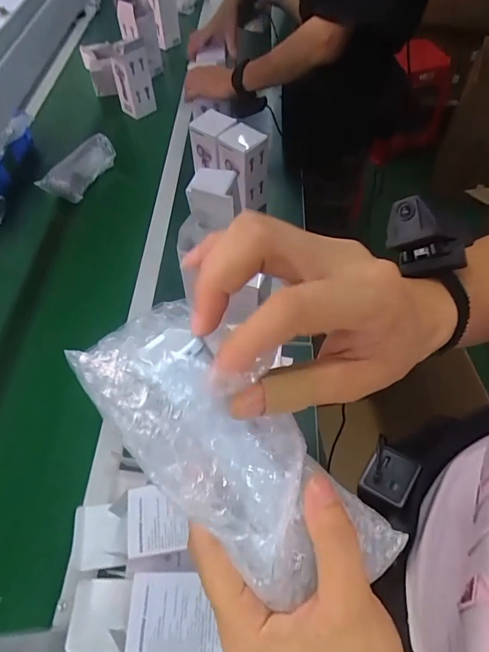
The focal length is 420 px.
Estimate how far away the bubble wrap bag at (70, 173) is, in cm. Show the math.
Opposite edges: (46, 192), (109, 139)
Actual size ≈ 19.2 cm
Size in the image = √((109 − 46)² + (192 − 139)²) = 82 px
Distance = focal length × actual size / size in the image = 420 × 19.2 / 82 = 98.3 cm
